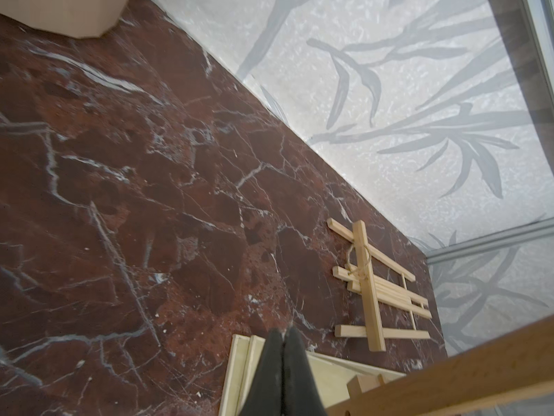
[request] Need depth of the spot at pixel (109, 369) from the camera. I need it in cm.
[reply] It's 19.1 cm away.
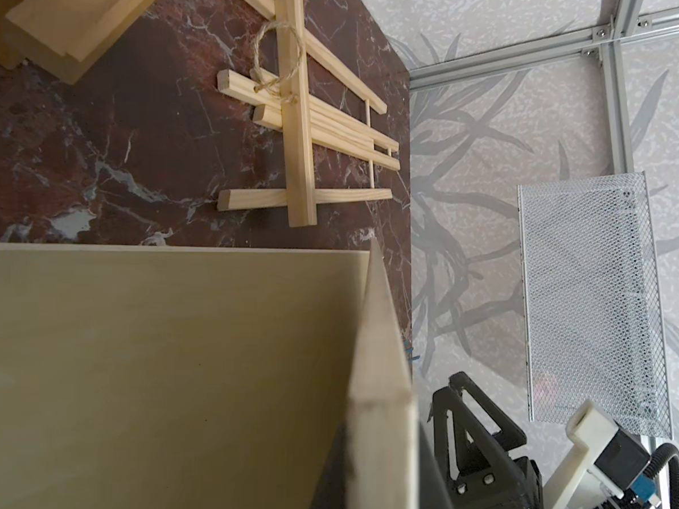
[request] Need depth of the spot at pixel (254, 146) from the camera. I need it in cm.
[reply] It's 35.3 cm away.
